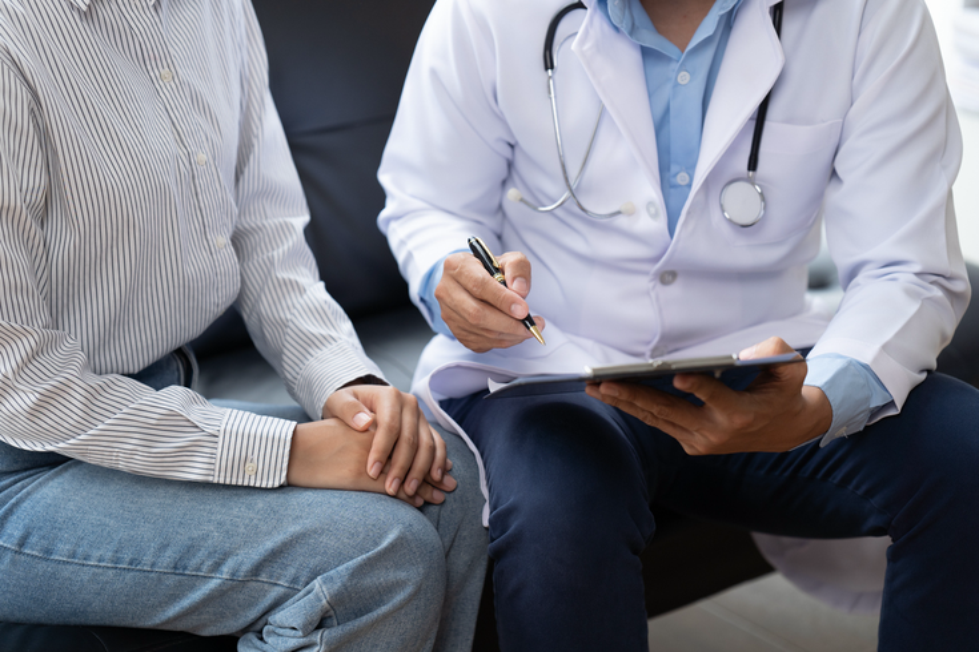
Depth comparison between the clipboard near (x=644, y=375) and the pen near (x=500, y=278): which is farther? Return JSON. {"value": "pen"}
pixel (x=490, y=156) or pixel (x=609, y=532) nearer to camera
Return JSON. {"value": "pixel (x=609, y=532)"}
Checking: how far is pixel (x=289, y=103) from my camera right now (meters)? Return JSON. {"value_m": 1.72}
What's the distance to pixel (x=574, y=290) from the camera position (meters)? Return JSON. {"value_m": 1.42}
How long would a straight line from the pen near (x=500, y=278) to the clipboard near (x=644, y=375) be (meters)? Return JSON. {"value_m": 0.24}
